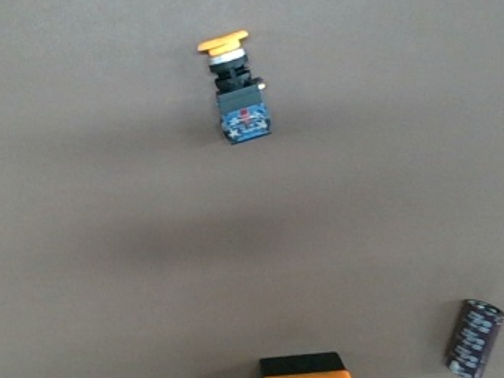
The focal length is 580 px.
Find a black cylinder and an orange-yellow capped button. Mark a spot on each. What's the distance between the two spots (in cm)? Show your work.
Black cylinder: pixel (475, 340), depth ≈ 47.8 cm
Orange-yellow capped button: pixel (235, 90), depth ≈ 43.0 cm
Offset across the image ≈ 28.6 cm
Depth offset = 47.8 − 43.0 = 4.8 cm
Straight-line distance = √(offset across the image² + depth offset²) = √(28.6² + 4.8²) = 29.0 cm
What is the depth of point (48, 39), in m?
0.449
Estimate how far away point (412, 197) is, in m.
0.475
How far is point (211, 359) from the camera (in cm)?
51.2
